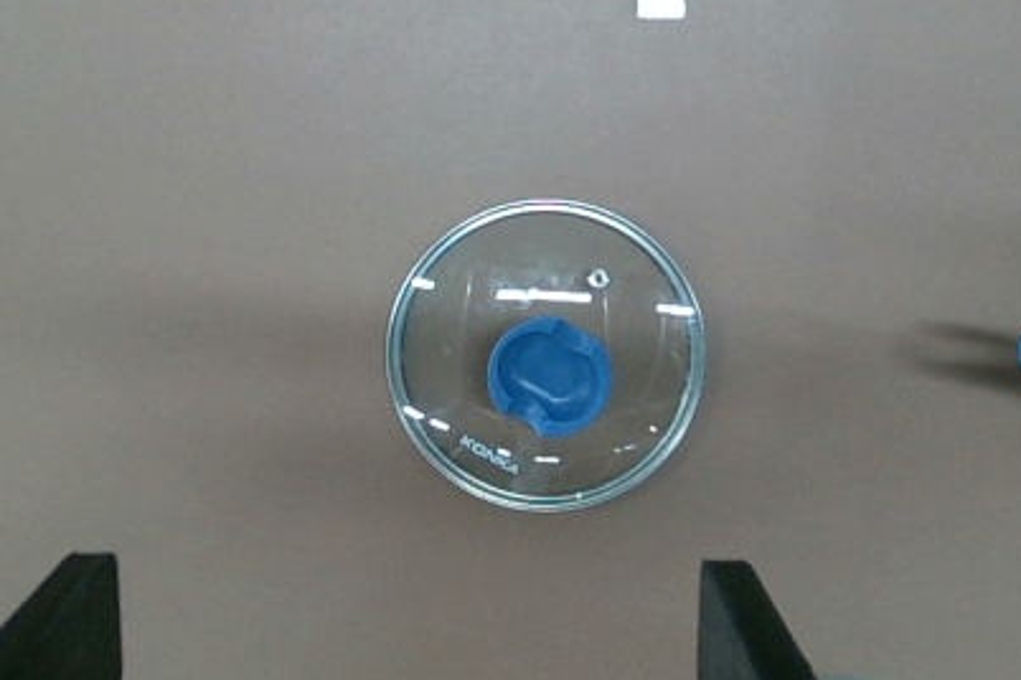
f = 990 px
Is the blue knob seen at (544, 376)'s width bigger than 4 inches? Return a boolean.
False
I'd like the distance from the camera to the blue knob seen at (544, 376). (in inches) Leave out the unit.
19.3
